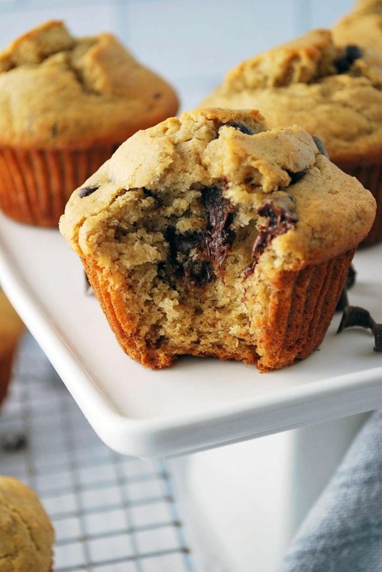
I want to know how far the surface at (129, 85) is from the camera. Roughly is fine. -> 38cm.
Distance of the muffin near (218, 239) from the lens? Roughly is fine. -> 28cm.
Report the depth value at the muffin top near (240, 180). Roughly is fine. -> 27cm.
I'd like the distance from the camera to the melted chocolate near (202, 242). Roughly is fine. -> 28cm.
